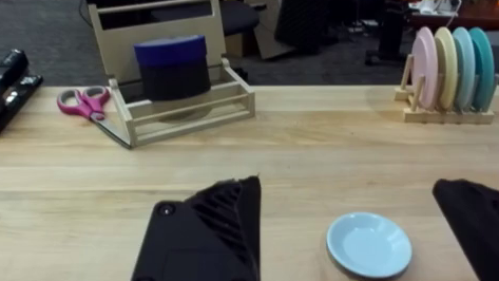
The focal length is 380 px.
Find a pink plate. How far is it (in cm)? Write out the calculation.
Position in the image: (425, 63)
Edge pixels: (422, 105), (426, 27)
Apparent span = √((426 − 422)² + (105 − 27)²) = 78 px
Actual span ≈ 10.7 cm
Distance from the camera = focal length × actual span ÷ apparent span = 380 × 10.7 ÷ 78 = 52.1 cm
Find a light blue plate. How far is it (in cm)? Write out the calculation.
Position in the image: (368, 245)
Edge pixels: (331, 226), (407, 264)
Apparent span = √((407 − 331)² + (264 − 226)²) = 85 px
Actual span ≈ 7.7 cm
Distance from the camera = focal length × actual span ÷ apparent span = 380 × 7.7 ÷ 85 = 34.4 cm
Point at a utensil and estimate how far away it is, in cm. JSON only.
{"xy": [90, 98], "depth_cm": 60.9}
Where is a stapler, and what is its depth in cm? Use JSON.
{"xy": [10, 85], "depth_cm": 59.4}
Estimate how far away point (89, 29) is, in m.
3.641
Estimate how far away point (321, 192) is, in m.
0.442
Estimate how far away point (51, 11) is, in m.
4.124
